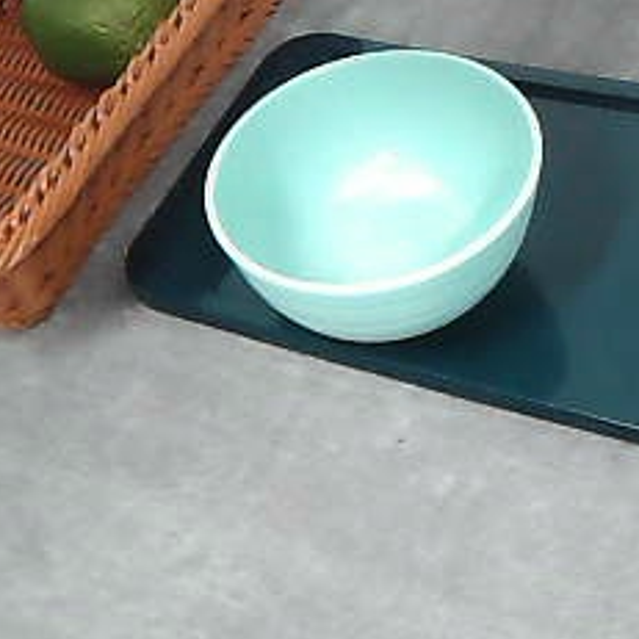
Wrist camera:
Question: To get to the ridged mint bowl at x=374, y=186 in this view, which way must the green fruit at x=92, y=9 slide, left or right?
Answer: Right

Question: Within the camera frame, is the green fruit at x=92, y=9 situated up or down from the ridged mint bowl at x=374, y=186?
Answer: Up

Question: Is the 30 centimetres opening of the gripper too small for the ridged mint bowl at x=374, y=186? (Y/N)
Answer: N

